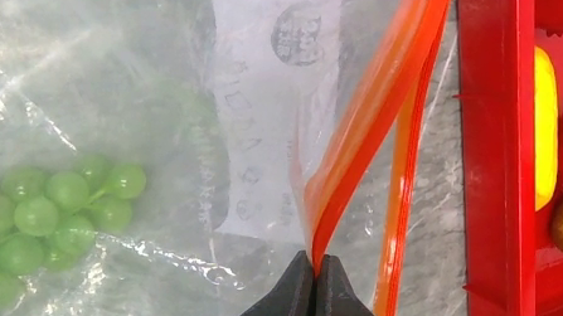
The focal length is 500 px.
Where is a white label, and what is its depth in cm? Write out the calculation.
Location: (276, 50)
Edges: (216, 105), (334, 112)
Apparent size = sqrt((334 - 216)**2 + (112 - 105)**2) = 118 px
Real size ~ 7.3 cm
Depth = focal length * real size / apparent size = 500 * 7.3 / 118 = 30.9 cm
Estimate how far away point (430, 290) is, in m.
0.380
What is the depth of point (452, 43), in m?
0.341
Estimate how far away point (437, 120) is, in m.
0.350
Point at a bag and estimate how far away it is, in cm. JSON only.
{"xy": [246, 67], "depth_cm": 28.7}
